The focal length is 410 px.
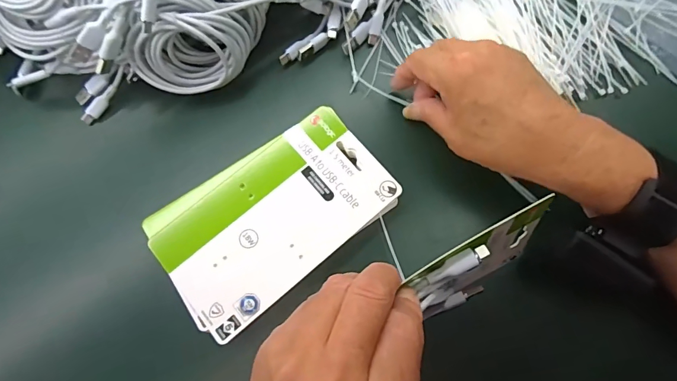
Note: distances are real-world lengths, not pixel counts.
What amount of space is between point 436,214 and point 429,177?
4.0 cm

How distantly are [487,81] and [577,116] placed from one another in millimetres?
64

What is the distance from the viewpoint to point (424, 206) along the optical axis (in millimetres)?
430

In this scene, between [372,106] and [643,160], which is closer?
[643,160]

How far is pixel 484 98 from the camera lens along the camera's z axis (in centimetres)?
27.3

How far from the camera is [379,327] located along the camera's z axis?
0.19 metres

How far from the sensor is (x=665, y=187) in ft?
0.84

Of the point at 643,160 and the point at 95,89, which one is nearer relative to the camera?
the point at 643,160

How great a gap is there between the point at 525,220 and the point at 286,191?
17.4 cm

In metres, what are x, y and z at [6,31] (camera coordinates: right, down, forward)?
(-0.259, -0.124, 0.321)

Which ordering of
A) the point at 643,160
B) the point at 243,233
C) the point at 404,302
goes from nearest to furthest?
1. the point at 404,302
2. the point at 643,160
3. the point at 243,233

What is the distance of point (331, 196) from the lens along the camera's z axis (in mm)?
326

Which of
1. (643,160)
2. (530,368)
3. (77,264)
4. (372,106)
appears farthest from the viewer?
(77,264)

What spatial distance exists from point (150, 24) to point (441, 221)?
1.040 ft

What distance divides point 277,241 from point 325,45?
18.2 cm

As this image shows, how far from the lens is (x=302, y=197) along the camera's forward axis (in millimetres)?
326

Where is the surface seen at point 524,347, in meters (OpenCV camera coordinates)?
(0.164, 0.138, 0.361)

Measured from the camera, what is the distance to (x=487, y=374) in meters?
0.36

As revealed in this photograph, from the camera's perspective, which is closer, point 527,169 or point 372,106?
point 527,169

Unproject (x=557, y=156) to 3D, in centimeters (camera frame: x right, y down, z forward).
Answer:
(14.1, -2.2, 26.4)

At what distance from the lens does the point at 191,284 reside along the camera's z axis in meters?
0.31

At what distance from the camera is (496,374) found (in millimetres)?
363

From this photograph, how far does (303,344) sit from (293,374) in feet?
0.04
